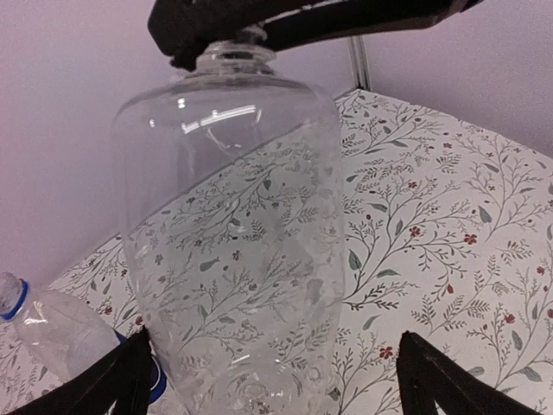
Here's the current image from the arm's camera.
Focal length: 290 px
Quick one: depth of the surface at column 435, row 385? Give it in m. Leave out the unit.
0.06
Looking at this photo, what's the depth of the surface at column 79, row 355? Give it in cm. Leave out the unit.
15
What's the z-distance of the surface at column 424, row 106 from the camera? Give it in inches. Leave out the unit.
24
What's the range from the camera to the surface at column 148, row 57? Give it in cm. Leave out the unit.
45
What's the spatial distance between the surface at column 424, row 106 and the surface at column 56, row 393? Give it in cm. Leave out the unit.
76
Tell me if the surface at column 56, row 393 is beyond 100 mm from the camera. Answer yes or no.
No.
